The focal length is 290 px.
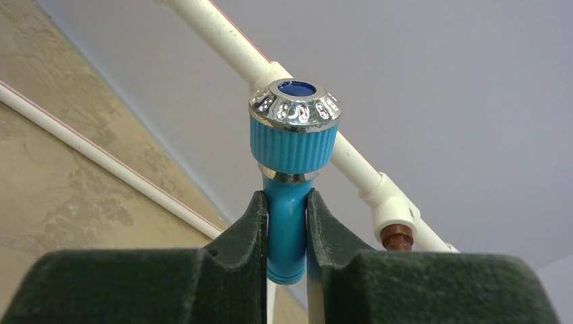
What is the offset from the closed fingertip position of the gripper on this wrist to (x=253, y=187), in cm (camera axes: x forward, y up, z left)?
(51.5, -3.1, 8.5)

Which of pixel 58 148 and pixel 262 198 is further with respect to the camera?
pixel 58 148

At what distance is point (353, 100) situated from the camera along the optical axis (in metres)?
0.546

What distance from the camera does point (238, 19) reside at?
0.562 metres

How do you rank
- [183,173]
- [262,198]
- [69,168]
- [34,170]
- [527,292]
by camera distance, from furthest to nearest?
[183,173], [69,168], [34,170], [262,198], [527,292]

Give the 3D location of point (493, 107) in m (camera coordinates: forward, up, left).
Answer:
(0.482, 0.098, -0.334)

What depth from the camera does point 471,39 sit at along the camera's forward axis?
0.457 metres

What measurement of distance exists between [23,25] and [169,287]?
32.29 inches

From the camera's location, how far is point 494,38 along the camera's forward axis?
44.9cm

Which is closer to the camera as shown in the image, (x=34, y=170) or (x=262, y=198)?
(x=262, y=198)

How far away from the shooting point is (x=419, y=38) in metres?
0.477

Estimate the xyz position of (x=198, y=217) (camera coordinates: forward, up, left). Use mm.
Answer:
(580, -101, 185)

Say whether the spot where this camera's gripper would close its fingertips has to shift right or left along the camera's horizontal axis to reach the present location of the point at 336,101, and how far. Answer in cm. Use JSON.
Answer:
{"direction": "right", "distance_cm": 1.9}

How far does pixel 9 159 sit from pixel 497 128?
758mm

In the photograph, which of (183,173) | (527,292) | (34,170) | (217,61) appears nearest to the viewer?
(527,292)

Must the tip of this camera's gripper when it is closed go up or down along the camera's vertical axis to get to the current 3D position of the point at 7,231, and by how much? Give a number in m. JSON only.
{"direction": "down", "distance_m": 0.067}

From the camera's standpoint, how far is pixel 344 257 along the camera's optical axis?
0.072 meters

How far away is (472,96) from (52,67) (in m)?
0.783

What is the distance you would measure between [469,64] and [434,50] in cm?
6.1

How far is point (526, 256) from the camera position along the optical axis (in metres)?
0.554

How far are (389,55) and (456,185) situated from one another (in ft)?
0.882

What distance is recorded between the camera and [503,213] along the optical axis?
1.759ft

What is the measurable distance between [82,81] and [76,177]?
257 millimetres

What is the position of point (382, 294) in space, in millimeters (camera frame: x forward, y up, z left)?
(32, -14, -10)

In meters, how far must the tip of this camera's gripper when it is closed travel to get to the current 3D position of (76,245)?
0.414

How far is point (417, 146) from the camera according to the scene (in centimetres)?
53.8

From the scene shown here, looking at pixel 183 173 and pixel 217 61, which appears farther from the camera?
pixel 183 173
